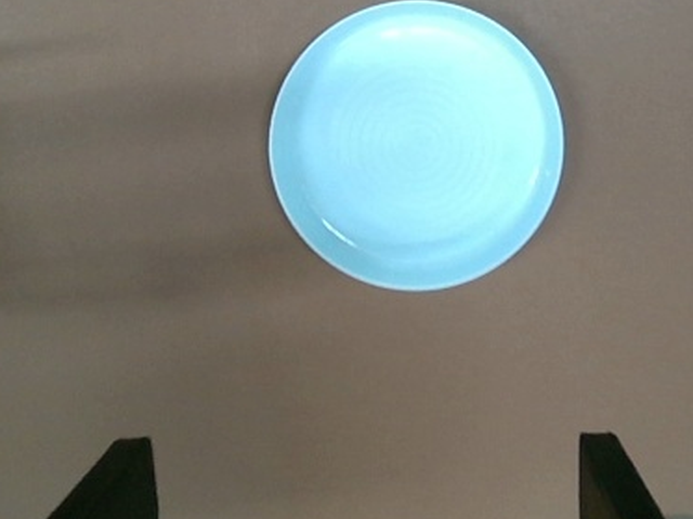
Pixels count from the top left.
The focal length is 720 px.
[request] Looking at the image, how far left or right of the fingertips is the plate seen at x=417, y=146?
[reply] right 1.5 cm
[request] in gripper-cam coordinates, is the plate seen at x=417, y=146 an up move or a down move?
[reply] up
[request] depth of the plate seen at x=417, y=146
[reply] 46.9 cm
